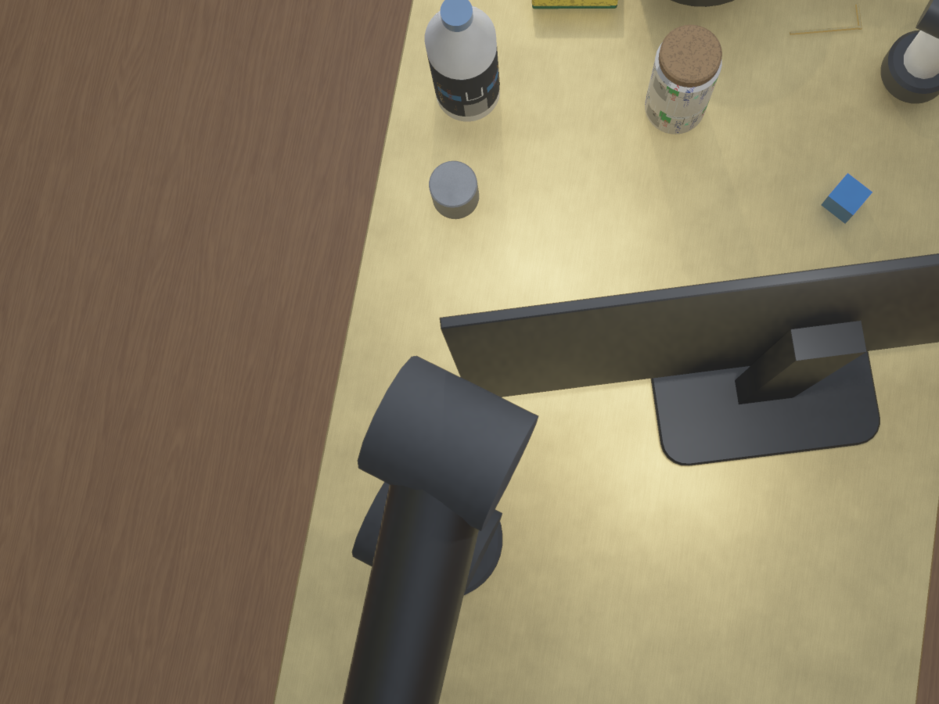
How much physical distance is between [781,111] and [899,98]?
0.399ft

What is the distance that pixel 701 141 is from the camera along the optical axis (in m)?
1.26

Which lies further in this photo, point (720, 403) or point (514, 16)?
point (514, 16)

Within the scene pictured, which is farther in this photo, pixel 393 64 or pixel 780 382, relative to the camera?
pixel 393 64

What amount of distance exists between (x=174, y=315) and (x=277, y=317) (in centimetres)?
19.0

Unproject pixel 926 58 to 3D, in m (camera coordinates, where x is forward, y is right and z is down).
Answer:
(1.180, 0.453, -0.291)

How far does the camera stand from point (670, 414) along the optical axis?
1.20 metres

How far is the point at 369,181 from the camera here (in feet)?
7.22

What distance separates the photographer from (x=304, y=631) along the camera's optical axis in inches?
46.98

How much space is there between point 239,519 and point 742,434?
3.808 feet

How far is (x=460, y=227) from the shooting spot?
4.122ft

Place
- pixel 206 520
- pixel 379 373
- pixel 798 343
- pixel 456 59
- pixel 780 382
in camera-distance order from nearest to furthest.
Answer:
pixel 798 343 < pixel 780 382 < pixel 456 59 < pixel 379 373 < pixel 206 520

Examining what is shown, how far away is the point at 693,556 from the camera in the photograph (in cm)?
118.5

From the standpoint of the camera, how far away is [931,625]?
201.2 cm

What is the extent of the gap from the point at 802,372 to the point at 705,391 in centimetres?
19.8

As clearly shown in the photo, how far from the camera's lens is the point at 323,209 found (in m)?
2.20

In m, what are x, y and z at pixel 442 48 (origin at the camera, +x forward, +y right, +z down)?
(1.131, -0.026, -0.289)
